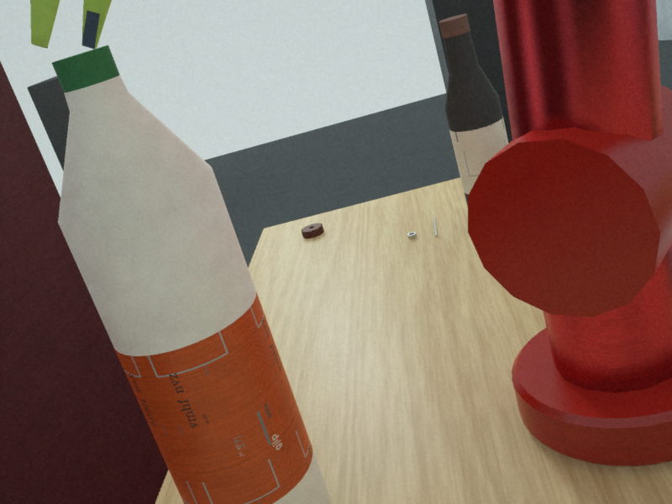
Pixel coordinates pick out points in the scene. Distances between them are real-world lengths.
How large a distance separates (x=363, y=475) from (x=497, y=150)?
0.433m

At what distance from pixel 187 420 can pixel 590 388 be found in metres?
0.245

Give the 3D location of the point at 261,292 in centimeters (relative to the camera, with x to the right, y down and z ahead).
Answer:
(-8.6, 4.7, 85.3)

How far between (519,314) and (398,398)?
0.466 feet

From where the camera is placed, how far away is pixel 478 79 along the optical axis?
788 millimetres

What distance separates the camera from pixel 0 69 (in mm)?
1012

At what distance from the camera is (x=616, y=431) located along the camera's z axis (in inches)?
16.81

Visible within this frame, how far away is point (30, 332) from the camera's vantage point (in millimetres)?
929

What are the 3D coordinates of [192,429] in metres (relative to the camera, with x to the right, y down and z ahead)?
(-0.080, 0.099, 0.413)

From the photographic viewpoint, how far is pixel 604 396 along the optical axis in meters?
0.449

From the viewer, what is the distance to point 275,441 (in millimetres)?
432

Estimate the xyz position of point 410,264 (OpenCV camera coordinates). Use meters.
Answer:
(0.081, 0.013, 0.807)

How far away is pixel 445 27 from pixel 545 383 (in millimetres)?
439

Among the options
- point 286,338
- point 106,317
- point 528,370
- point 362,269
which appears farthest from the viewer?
point 362,269

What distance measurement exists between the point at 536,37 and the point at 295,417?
0.845 feet

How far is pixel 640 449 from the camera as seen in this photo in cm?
42.8

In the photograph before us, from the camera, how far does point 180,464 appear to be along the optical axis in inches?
16.88

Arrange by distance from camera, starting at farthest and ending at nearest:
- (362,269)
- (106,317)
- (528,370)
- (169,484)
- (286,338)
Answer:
(362,269), (286,338), (169,484), (528,370), (106,317)

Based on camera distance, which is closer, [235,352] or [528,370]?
[235,352]

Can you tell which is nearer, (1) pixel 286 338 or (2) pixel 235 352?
(2) pixel 235 352

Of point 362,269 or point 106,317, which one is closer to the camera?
point 106,317

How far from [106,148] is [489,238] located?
21.8 cm

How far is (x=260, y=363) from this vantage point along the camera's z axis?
0.423 meters
